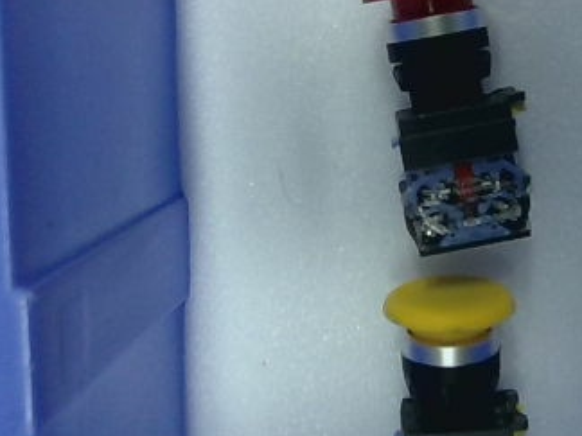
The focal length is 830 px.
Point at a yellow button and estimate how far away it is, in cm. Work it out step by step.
Position in the image: (446, 311)
Endpoints: (385, 310), (512, 310)
Apparent span = 512 - 385 = 127 px
Actual span: about 3.7 cm
Distance = focal length * actual span / apparent span = 830 * 3.7 / 127 = 24.2 cm
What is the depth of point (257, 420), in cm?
27.2
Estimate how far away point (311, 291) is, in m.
0.27
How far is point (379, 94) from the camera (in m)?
0.26
